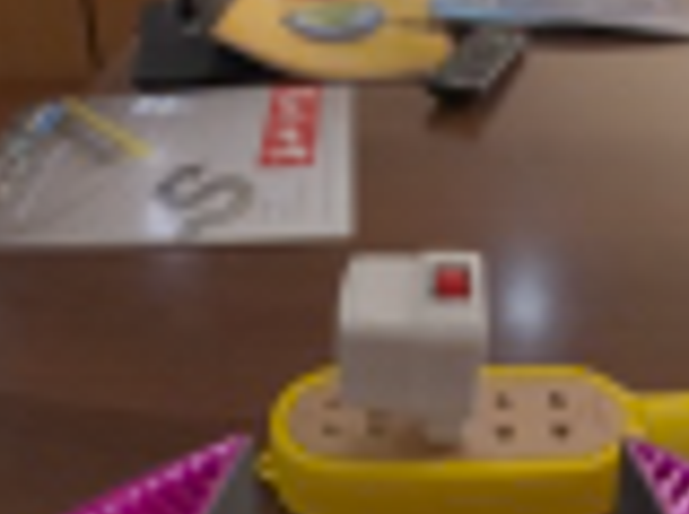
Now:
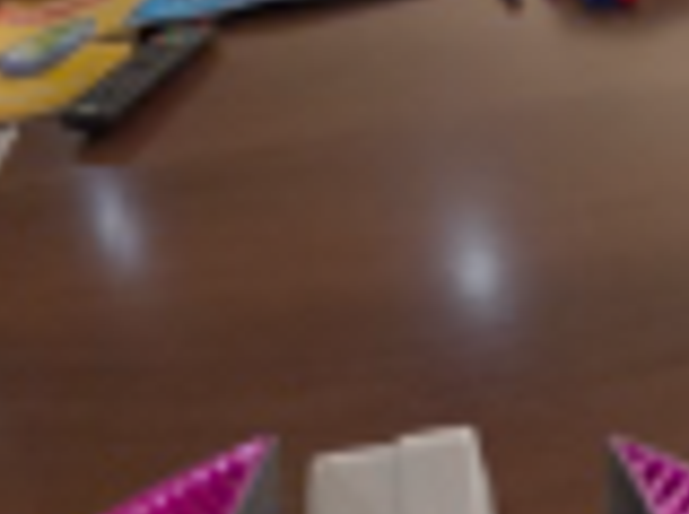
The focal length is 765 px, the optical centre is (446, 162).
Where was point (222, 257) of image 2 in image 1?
[640, 211]
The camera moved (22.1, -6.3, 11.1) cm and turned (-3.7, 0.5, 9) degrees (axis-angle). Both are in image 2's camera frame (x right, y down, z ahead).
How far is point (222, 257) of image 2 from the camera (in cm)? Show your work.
In image 1: (640, 211)
Lens distortion: too large to triangulate
Depth by eye ≈ 34.8 cm
